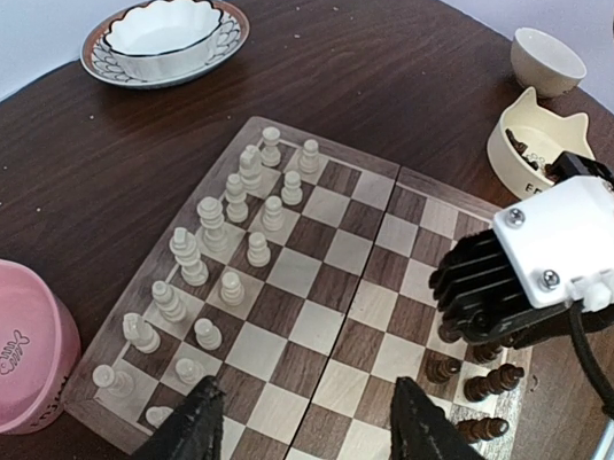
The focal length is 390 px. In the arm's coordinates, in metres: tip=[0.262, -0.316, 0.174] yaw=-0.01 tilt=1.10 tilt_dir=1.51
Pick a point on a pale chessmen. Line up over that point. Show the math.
Pale chessmen: at (211, 219)
Spot straight below the gripper: (288, 429)
Error right in the image ≈ -0.052 m
Error up in the image ≈ 0.118 m
Image right, in the arm's axes = (cos(yaw), sin(yaw)) = (cos(-0.01), sin(-0.01)) = (1.000, -0.010)
Image up, in the arm's axes = (-sin(yaw), cos(yaw)) = (0.010, 1.000)
Move = error right × image right + error up × image up = -0.052 × (1.000, -0.010) + 0.118 × (0.010, 1.000) = (-0.051, 0.119) m
Goal = tip + move = (0.262, -0.316) + (-0.051, 0.119) = (0.211, -0.197) m
Length of the move = √((-0.051)² + 0.119²) = 0.129 m
Already lined up (within 0.02 m)? 0.129 ≥ 0.02, so no
